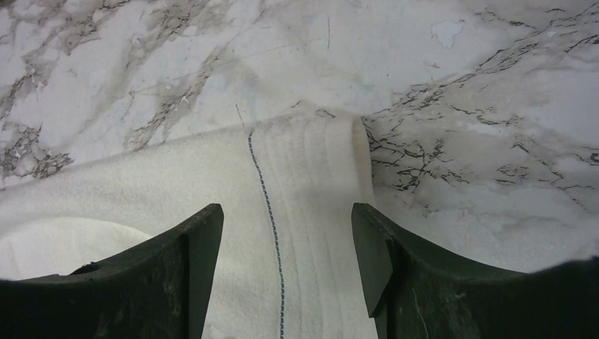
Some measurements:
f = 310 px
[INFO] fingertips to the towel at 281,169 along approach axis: 5.0 cm.
